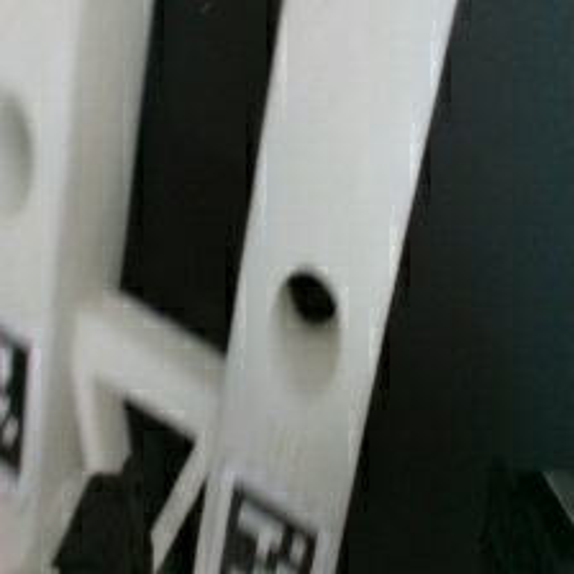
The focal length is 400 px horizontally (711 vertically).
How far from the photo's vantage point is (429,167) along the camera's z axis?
106mm

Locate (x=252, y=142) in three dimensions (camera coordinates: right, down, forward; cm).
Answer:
(-1.1, -2.2, 11.2)

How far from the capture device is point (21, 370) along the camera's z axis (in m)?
0.098

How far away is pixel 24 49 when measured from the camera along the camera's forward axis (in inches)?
3.56

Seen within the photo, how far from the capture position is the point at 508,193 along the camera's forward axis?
0.105 m

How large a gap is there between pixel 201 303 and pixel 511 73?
90 millimetres

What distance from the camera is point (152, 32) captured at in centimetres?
11.3

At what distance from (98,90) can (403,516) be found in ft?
0.346

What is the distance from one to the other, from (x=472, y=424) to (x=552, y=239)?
0.112ft

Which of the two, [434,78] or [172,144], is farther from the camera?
[172,144]

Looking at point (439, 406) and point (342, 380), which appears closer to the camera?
point (342, 380)

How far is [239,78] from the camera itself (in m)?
0.111

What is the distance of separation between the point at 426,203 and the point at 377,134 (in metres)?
0.033

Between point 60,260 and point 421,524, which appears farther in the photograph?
point 421,524

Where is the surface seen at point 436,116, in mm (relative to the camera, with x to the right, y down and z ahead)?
(38, -24, 105)

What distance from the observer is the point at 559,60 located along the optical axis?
0.326 feet

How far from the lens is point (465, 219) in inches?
4.21

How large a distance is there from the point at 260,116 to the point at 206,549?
0.210 feet

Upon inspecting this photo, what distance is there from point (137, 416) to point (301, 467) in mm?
63

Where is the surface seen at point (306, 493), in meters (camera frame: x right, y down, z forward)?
(0.003, 0.026, 0.090)

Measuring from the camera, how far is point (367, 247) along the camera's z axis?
84 mm
